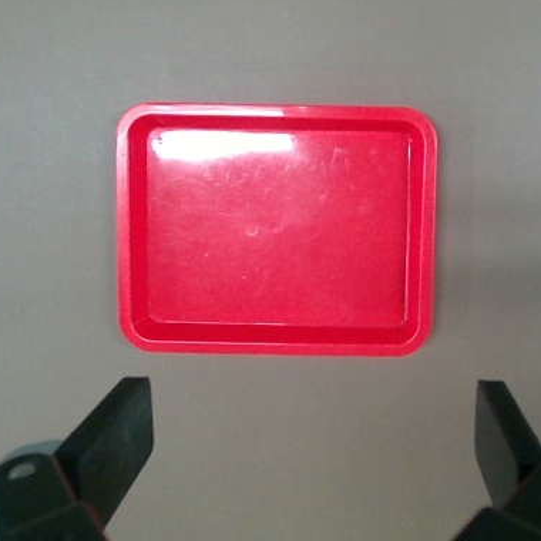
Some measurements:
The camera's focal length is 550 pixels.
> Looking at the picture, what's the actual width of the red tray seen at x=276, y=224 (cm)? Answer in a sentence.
Measured across, the red tray seen at x=276, y=224 comes to 33.2 cm.
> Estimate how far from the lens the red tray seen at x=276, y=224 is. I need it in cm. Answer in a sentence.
The red tray seen at x=276, y=224 appears at a camera distance of 60.7 cm.
